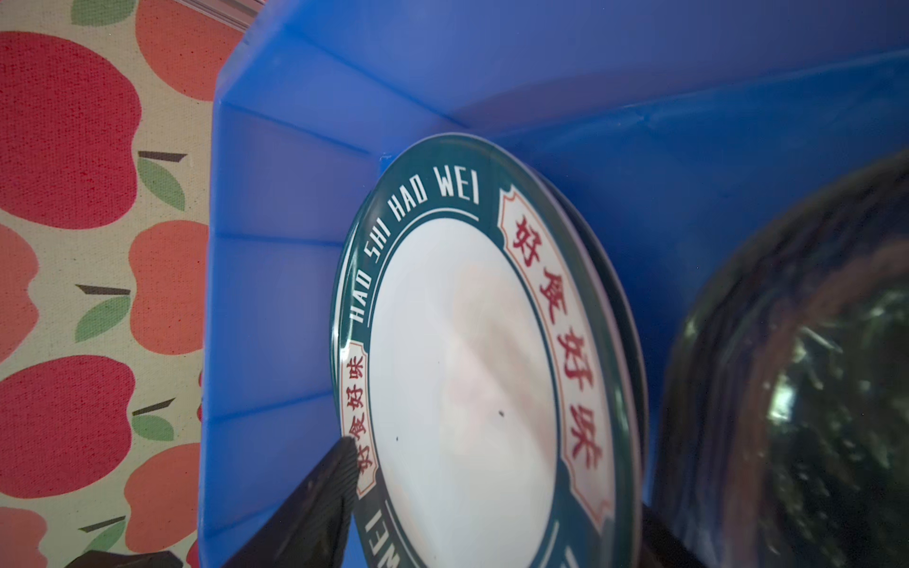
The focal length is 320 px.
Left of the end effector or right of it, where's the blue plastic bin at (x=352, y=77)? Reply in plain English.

I'd say left.

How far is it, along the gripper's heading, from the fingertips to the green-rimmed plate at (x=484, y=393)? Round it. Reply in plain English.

2 centimeters from the fingertips.

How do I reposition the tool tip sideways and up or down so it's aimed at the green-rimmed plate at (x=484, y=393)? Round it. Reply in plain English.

Just 1 centimeter to the right and 0 centimeters up.

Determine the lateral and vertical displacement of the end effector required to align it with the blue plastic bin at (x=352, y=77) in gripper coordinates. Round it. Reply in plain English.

The sideways and vertical offset from the gripper's axis to the blue plastic bin at (x=352, y=77) is 4 centimeters left and 9 centimeters up.

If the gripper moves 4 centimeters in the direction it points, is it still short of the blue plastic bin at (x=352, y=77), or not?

yes

